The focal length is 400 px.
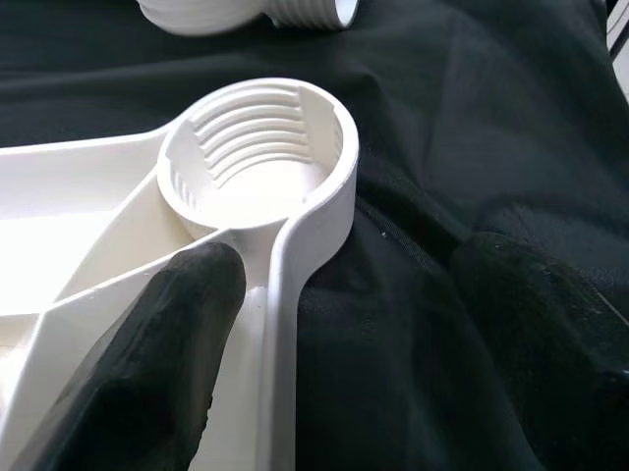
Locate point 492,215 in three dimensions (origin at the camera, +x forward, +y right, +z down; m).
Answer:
(0.125, 0.053, -0.006)

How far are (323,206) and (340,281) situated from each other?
2.8cm

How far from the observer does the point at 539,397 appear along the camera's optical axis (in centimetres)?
6.8

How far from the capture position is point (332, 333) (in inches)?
4.39

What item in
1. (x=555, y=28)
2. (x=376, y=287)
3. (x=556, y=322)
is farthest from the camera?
(x=555, y=28)

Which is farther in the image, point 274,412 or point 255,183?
point 255,183

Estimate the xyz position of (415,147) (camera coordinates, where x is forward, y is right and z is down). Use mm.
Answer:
(140, 33, -30)

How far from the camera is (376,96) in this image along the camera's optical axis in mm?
152

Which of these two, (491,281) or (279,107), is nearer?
(491,281)

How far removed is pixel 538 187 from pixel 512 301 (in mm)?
72

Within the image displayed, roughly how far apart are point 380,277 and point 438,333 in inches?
0.89

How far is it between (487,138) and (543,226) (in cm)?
3.8

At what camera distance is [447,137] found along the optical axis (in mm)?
143

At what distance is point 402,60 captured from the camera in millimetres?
165

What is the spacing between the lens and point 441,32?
170mm

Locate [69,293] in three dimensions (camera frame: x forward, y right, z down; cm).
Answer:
(11.0, -7.0, 1.6)

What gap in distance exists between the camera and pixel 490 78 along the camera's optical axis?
0.521 ft

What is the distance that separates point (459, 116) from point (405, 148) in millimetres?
27

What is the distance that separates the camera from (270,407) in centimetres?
8.1

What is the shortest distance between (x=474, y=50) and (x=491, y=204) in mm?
78

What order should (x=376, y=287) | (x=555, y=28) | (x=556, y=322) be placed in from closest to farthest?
(x=556, y=322) → (x=376, y=287) → (x=555, y=28)

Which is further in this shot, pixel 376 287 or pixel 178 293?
pixel 376 287

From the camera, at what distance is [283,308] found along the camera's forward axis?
92mm
